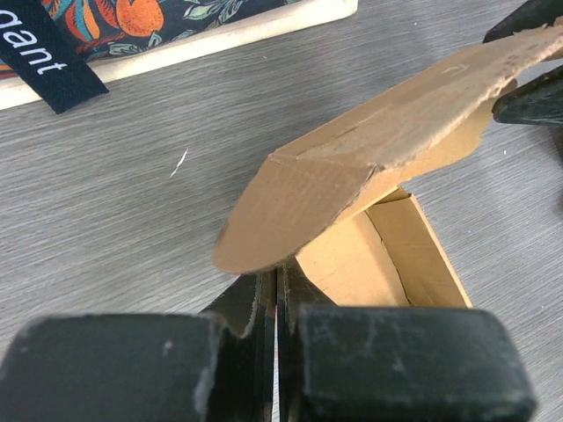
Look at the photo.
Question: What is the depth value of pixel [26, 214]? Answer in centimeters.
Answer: Roughly 23.3 cm from the viewpoint.

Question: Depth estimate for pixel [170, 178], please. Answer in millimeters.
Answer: Roughly 258 mm.

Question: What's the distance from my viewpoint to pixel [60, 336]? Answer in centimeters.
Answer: That's 3.2 cm.

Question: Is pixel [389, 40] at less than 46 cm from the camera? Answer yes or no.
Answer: yes

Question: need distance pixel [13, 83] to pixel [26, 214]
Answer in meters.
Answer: roughly 0.086 m

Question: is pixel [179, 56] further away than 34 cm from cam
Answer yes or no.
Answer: no

